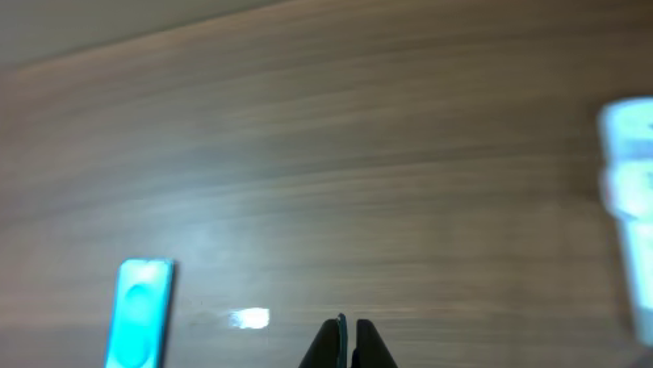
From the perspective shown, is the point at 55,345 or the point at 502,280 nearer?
the point at 502,280

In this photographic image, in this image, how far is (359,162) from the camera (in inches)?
17.72

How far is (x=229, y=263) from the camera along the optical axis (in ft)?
1.54

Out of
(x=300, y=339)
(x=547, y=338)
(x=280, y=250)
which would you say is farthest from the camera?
(x=280, y=250)

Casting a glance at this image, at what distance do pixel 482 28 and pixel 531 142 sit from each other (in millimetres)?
136

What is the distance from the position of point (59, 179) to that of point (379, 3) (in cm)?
46.9

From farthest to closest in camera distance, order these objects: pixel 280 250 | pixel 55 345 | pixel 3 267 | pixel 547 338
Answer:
pixel 3 267 → pixel 55 345 → pixel 280 250 → pixel 547 338

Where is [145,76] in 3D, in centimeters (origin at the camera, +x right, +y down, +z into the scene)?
(-24.0, -14.2, 57.6)

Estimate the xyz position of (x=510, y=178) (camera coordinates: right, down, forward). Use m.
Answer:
(0.176, -0.006, 0.397)

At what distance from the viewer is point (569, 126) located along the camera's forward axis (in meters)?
0.39

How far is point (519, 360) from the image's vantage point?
35.8 cm

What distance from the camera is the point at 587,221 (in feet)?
1.20

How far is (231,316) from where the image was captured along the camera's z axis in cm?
45.3

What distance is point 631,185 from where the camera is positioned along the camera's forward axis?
317 mm

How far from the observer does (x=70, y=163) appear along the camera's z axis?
1.903ft

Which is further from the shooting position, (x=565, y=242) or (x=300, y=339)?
(x=300, y=339)

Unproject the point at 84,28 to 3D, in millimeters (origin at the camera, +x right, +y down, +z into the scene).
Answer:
(-325, -210, 588)

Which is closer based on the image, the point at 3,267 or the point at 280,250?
the point at 280,250

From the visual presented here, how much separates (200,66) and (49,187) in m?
0.26

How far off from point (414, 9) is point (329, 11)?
103mm

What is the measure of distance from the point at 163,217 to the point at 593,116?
1.546ft

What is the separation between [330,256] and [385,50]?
0.23 metres

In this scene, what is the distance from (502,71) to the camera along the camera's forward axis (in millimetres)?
425
